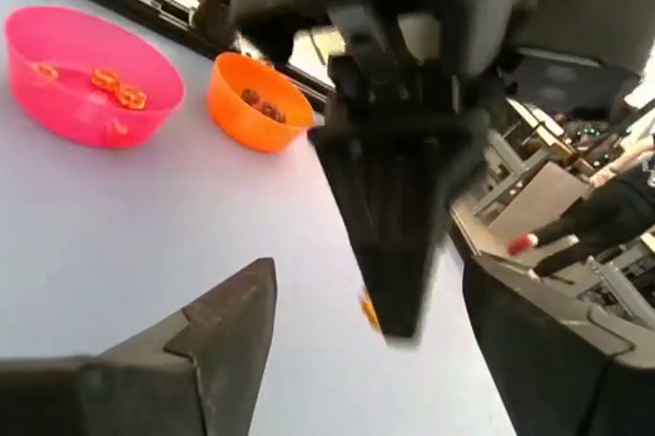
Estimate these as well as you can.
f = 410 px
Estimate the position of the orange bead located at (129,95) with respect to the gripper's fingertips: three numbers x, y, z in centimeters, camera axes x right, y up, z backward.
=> [-17.7, 11.5, -23.2]
